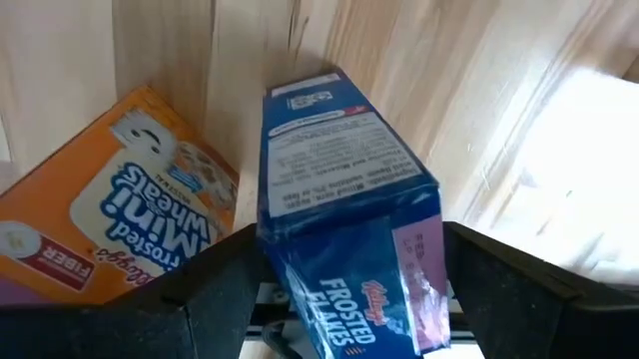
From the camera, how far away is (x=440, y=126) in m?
0.201

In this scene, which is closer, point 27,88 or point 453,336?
point 27,88

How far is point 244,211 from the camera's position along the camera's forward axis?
8.36 inches

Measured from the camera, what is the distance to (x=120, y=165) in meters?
0.116

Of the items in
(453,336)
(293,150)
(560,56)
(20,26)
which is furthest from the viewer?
(453,336)

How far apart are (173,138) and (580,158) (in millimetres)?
268

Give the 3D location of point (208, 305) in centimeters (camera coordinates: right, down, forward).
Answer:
(-2.4, 2.6, 6.6)

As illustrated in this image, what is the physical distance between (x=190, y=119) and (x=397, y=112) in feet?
0.386

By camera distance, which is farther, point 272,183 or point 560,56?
point 560,56

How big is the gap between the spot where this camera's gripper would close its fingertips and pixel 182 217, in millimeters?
70

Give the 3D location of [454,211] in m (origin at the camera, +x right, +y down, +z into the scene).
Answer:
(0.095, 0.024, 0.240)

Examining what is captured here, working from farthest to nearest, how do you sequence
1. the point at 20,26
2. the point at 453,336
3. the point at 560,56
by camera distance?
the point at 453,336 > the point at 560,56 > the point at 20,26

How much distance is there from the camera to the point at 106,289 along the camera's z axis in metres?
0.087

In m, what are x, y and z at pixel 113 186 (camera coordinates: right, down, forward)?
(-0.071, 0.002, 0.108)

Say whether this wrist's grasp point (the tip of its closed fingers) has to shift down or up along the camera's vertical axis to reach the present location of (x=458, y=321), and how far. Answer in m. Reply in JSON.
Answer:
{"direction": "down", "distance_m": 0.110}

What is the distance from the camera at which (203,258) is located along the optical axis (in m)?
0.076

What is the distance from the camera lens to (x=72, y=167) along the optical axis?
10.0 cm

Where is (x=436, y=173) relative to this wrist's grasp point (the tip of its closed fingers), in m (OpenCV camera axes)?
(0.064, -0.023, 0.110)

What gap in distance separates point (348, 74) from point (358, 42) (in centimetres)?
1.7

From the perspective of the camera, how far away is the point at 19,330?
35 mm

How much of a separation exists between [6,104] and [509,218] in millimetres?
323

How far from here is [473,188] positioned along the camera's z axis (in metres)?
0.232

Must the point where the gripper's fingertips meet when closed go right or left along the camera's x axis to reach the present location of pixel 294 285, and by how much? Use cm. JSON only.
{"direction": "left", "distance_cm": 1.8}

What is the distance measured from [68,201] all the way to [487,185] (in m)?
0.236

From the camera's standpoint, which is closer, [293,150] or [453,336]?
[293,150]

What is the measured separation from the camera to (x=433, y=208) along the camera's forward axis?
0.250 feet

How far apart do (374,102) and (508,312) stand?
0.450 feet
